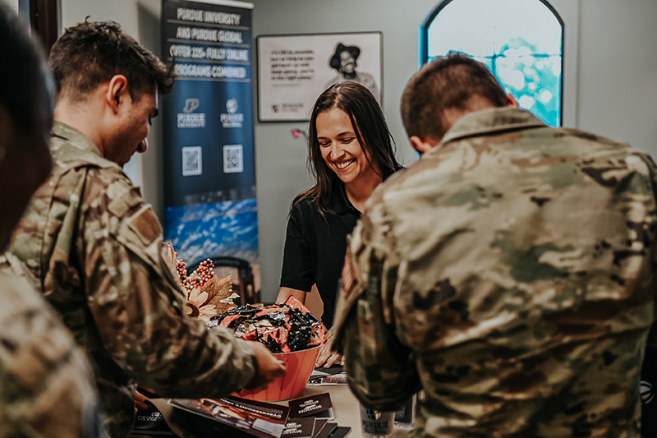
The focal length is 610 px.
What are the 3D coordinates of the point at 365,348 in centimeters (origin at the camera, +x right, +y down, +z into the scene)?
(6, 21, 101)

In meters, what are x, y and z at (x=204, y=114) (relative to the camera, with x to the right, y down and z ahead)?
(-0.94, -0.79, 4.64)

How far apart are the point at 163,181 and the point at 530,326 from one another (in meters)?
4.15

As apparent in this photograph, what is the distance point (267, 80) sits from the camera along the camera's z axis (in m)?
5.49

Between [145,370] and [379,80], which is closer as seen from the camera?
[145,370]

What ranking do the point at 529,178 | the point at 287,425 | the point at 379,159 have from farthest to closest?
1. the point at 379,159
2. the point at 287,425
3. the point at 529,178

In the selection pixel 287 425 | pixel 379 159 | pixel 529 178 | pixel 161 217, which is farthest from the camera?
pixel 161 217

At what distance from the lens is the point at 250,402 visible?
1.48 meters

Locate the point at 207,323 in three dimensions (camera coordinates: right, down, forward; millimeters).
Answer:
(-322, 277, 1627)

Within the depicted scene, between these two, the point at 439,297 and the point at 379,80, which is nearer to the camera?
the point at 439,297

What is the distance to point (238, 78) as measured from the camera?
4.78m

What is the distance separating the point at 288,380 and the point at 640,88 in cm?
473

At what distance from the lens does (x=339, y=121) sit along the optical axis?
2.35 metres

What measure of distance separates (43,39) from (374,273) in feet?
11.2

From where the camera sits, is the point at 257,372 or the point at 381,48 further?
the point at 381,48

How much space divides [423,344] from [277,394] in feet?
2.26

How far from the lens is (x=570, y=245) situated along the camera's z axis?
0.91 metres

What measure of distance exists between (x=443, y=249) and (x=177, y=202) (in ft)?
12.6

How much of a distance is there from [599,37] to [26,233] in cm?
520

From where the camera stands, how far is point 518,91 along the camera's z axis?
5.29 m

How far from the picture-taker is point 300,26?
5445 mm

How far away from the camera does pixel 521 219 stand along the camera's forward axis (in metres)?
0.90

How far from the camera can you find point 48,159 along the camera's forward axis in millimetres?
516
